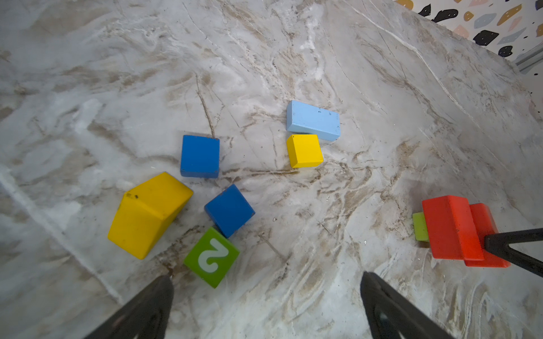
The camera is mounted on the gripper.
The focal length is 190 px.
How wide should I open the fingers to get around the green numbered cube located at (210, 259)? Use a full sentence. The width of the green numbered cube located at (210, 259) is 1.2 inches.
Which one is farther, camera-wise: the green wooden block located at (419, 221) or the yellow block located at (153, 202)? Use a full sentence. For the green wooden block located at (419, 221) versus the yellow block located at (153, 202), the deeper object is the green wooden block.
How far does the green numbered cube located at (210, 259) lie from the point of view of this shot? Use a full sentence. The distance between the camera and the green numbered cube located at (210, 259) comes out to 5.5 inches.
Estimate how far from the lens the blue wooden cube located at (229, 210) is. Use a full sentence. The blue wooden cube located at (229, 210) lies at roughly 6.1 inches from the camera.
